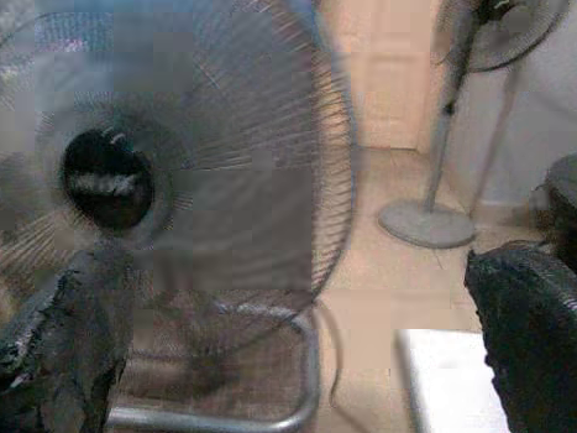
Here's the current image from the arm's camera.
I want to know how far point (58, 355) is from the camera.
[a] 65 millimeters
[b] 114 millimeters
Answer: a
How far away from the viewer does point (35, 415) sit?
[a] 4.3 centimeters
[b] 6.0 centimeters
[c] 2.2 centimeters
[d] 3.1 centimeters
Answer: b
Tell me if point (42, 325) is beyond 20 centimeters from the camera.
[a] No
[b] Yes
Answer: a
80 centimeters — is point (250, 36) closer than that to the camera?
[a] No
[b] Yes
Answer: b
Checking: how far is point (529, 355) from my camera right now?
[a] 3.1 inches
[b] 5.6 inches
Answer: a
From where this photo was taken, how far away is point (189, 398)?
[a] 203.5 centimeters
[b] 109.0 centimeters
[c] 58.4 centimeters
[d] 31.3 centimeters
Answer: c
